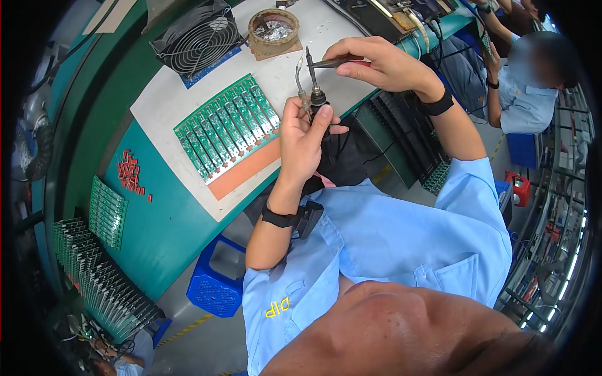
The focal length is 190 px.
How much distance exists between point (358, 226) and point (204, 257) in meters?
0.725

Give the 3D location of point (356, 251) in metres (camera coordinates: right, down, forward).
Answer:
(0.078, 0.103, 0.282)

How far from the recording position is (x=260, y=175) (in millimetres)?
324

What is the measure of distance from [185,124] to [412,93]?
384 millimetres

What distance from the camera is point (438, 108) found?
0.228 meters

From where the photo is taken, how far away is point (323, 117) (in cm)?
24.4

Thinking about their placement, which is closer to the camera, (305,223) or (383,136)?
(305,223)

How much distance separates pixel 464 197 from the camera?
0.228 m

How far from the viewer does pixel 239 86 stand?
276mm

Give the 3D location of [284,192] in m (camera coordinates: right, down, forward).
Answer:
(-0.033, 0.010, 0.289)

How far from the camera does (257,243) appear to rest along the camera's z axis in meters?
0.343

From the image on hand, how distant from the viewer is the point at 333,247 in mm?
328

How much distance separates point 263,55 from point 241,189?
24.2cm

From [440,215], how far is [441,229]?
0.021m

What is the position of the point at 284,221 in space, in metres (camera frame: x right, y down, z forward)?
(-0.037, 0.061, 0.322)

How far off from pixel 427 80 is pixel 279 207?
29.9cm

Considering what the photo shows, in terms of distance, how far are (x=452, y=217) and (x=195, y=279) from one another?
2.968 feet

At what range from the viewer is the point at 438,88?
204mm

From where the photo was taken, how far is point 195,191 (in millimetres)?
312
